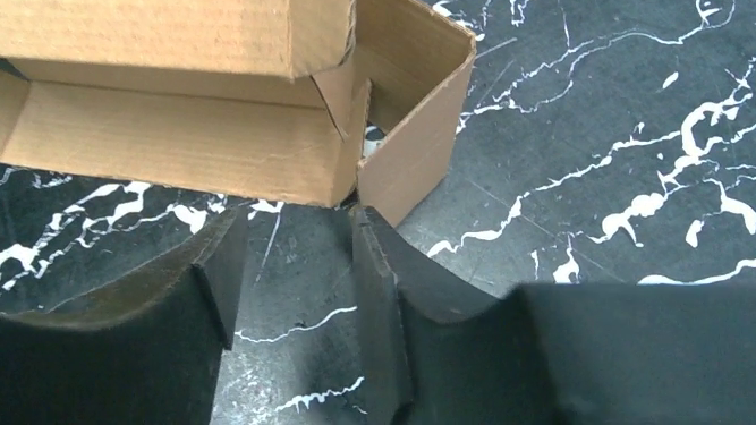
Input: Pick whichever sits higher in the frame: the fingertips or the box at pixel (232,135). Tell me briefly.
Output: In the frame, the box at pixel (232,135) appears higher than the fingertips.
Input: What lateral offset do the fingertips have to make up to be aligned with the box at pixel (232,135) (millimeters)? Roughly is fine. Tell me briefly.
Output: Probably 34 mm left.
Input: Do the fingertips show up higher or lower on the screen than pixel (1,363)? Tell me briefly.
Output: The fingertips are higher in the picture.
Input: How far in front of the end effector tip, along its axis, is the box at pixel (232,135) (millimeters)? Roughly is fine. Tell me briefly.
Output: Around 78 mm to go.
